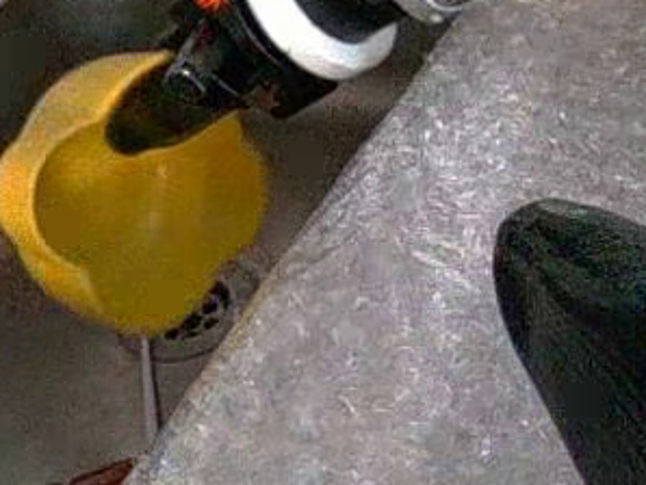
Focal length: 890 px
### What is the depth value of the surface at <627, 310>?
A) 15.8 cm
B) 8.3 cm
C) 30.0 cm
B

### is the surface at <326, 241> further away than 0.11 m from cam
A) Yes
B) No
A

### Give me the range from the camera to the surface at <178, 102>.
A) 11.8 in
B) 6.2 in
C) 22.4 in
A

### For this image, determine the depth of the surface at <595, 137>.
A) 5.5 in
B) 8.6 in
B

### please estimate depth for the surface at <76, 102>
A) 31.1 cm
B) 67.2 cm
A

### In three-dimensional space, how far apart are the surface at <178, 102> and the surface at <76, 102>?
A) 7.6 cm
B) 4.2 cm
B

